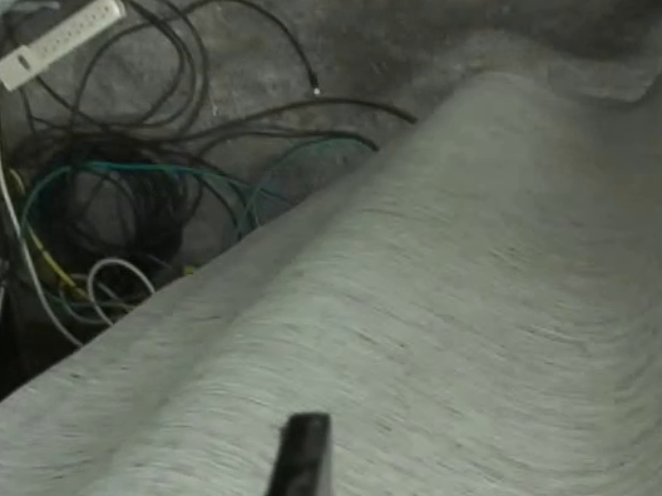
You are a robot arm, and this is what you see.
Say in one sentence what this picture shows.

It shows a rippled, pale sheet of material beside a heap of tangled cables on a grey floor.

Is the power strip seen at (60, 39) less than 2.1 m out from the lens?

yep

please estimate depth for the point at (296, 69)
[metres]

The distance from the camera to the point at (296, 69) is 1.54 m.

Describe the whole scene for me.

A large pale sheet with a fine streaky texture covers most of the view and rises in a soft fold. To the left, a messy pile of cables in several colours lies on a dull grey floor. The lighting is dim, and a dark blurry bar pokes in from the bottom edge.

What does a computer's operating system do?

It manages the computer's hardware and lets other programs run on it.

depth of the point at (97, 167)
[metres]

The distance between the lens and the point at (97, 167) is 1.70 m.

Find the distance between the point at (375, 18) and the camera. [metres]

The point at (375, 18) sits 1.48 m from the camera.

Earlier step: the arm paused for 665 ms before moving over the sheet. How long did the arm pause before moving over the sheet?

665 ms

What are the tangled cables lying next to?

They are lying next to a large, pale, rippled sheet of material.

